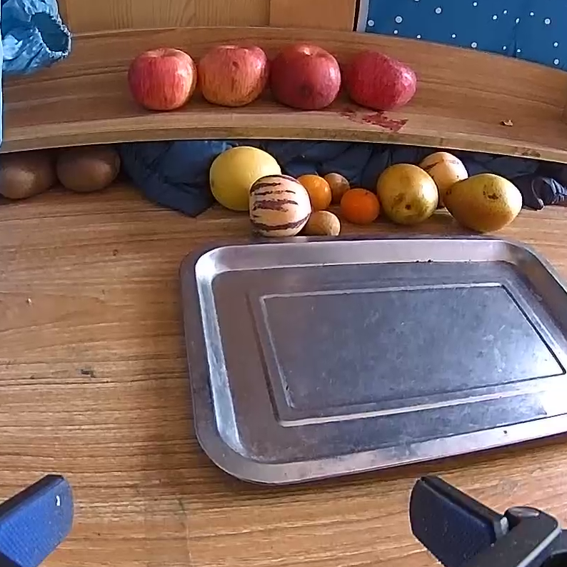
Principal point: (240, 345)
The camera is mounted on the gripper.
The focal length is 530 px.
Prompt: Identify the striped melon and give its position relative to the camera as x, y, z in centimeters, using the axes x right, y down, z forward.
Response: (2.8, -11.0, 37.4)

